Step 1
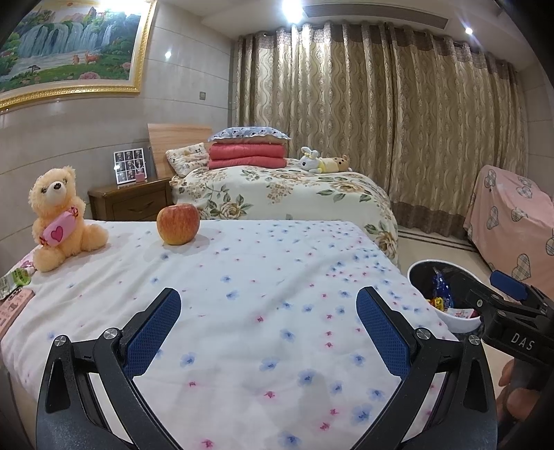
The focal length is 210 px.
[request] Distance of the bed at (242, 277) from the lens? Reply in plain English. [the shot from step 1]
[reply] The range from the camera to the bed at (242, 277) is 12 inches.
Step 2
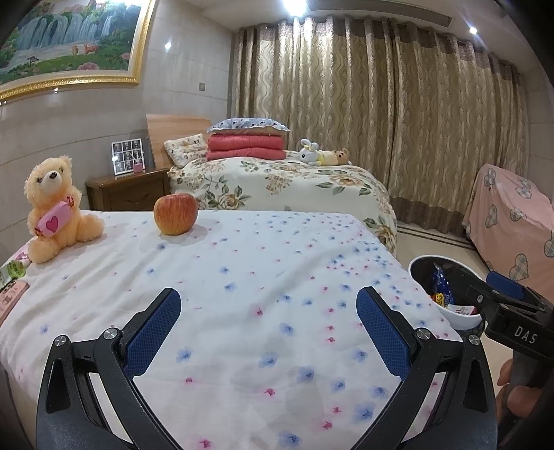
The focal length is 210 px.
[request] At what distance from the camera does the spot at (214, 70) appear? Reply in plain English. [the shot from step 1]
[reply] The distance from the camera to the spot at (214, 70) is 75 inches.
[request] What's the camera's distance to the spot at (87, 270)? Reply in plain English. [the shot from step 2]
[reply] The distance between the camera and the spot at (87, 270) comes out to 10 inches.
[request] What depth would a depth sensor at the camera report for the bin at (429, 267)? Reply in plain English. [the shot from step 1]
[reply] The bin at (429, 267) has a depth from the camera of 14 inches.
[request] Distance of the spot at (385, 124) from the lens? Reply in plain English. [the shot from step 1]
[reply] Judging by eye, the spot at (385, 124) is 65 inches from the camera.
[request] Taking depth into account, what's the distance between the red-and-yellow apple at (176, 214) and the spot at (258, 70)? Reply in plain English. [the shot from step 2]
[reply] Measured point to point, the red-and-yellow apple at (176, 214) and the spot at (258, 70) are 93 inches apart.
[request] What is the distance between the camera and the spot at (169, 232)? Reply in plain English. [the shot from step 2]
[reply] The depth at the spot at (169, 232) is 15 inches.
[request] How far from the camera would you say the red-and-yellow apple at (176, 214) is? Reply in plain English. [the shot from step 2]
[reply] The estimated depth of the red-and-yellow apple at (176, 214) from the camera is 14 inches.
